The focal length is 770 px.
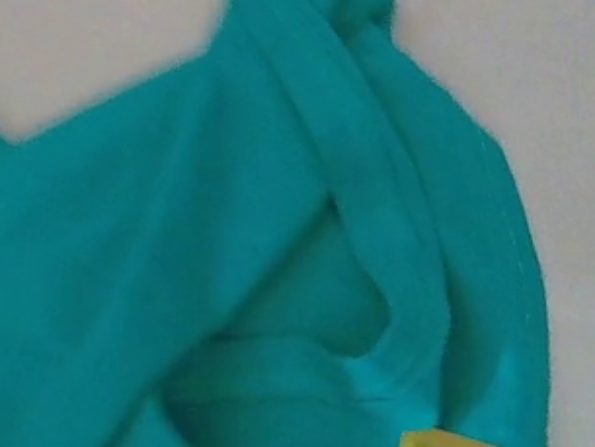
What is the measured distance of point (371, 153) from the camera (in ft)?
0.763

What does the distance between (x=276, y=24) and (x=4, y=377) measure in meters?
0.138

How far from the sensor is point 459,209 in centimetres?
23.7

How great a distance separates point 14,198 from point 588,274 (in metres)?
0.176

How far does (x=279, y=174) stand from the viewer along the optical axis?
0.236 meters

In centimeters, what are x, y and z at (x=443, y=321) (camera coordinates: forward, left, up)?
(21.9, -3.9, -2.6)

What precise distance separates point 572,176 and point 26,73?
19.2 cm

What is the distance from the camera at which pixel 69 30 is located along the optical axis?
280 mm

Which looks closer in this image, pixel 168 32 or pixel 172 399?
pixel 172 399

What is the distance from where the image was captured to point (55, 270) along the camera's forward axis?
232 mm

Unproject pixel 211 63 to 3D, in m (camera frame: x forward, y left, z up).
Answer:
(0.247, 0.028, 0.052)

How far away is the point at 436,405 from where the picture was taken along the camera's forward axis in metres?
0.218

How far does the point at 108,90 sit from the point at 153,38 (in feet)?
0.083

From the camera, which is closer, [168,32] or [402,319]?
[402,319]

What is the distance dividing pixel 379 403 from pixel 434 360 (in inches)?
0.85

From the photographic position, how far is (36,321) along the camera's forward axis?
227 millimetres

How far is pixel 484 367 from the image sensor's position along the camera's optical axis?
0.225 m

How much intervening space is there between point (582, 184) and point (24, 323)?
0.173m

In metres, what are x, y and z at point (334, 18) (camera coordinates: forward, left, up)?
(0.239, -0.011, 0.063)

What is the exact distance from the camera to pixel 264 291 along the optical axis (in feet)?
0.781
